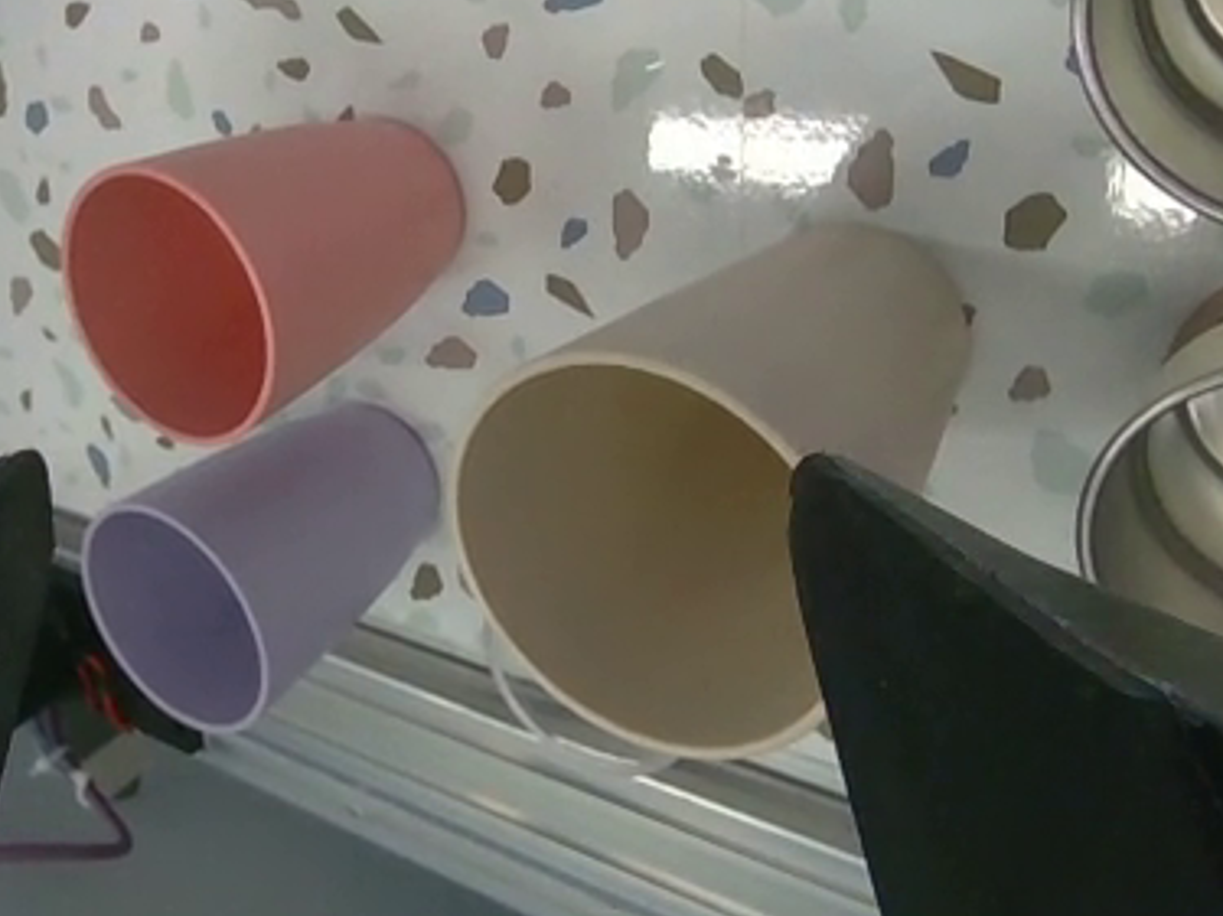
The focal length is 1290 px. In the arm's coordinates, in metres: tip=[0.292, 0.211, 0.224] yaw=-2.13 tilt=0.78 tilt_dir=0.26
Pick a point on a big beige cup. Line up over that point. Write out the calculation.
Big beige cup: pixel (618, 506)
Going straight down, the gripper lands at: (942, 142)
Error right in the picture ~ -0.037 m
Error up in the picture ~ -0.073 m
Picture right, in the arm's axes = (cos(yaw), sin(yaw)) = (cos(-2.13), sin(-2.13)) = (-0.531, -0.848)
Picture up, in the arm's axes = (-sin(yaw), cos(yaw)) = (0.848, -0.531)
Move = error right * picture right + error up * picture up = -0.037 * (-0.531, -0.848) + (-0.073) * (0.848, -0.531) = (-0.042, 0.070) m
Target = tip + move = (0.292, 0.211) + (-0.042, 0.070) = (0.250, 0.281) m
Length of the move = sqrt((-0.042)**2 + 0.070**2) = 0.082 m
Lined up to begin with (within 0.02 m)? 0.082 >= 0.02, so no
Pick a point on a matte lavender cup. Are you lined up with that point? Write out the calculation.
Matte lavender cup: pixel (242, 565)
Going straight down, the gripper lands at: (942, 142)
Error right in the picture ~ -0.148 m
Error up in the picture ~ -0.123 m
Picture right, in the arm's axes = (cos(yaw), sin(yaw)) = (cos(-2.13), sin(-2.13)) = (-0.531, -0.848)
Picture up, in the arm's axes = (-sin(yaw), cos(yaw)) = (0.848, -0.531)
Move = error right * picture right + error up * picture up = -0.148 * (-0.531, -0.848) + (-0.123) * (0.848, -0.531) = (-0.026, 0.191) m
Target = tip + move = (0.292, 0.211) + (-0.026, 0.191) = (0.266, 0.402) m
Length of the move = sqrt((-0.026)**2 + 0.191**2) = 0.193 m
Lined up (within 0.02 m)? 0.193 >= 0.02, so no
